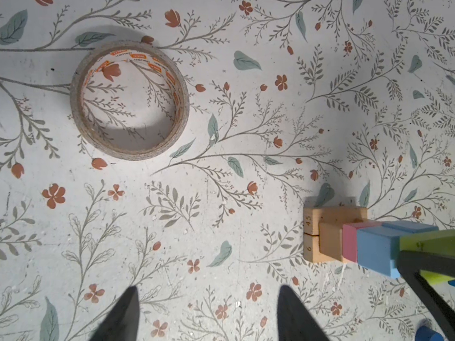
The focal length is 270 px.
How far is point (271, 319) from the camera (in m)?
0.271
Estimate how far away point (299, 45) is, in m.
0.306
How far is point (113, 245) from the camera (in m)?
0.226
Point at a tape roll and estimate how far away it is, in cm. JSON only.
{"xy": [132, 55], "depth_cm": 23.0}
